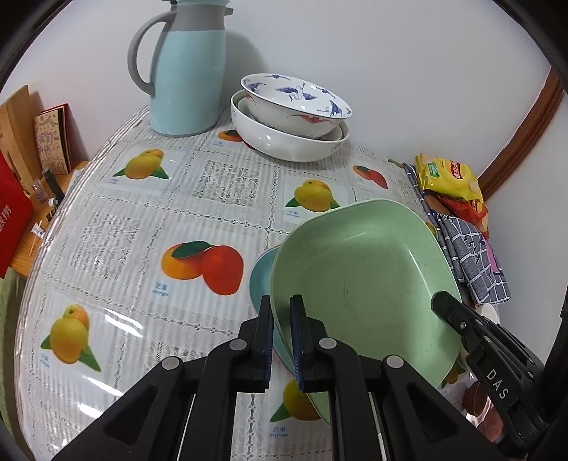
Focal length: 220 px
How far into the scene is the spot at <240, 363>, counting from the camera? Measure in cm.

approx. 7.1 cm

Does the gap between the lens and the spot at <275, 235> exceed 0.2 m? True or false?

true

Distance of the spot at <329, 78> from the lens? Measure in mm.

approx. 334 mm

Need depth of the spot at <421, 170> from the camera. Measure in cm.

approx. 40.5 cm

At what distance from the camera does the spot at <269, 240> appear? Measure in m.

approx. 0.244 m

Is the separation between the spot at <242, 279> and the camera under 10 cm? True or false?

false

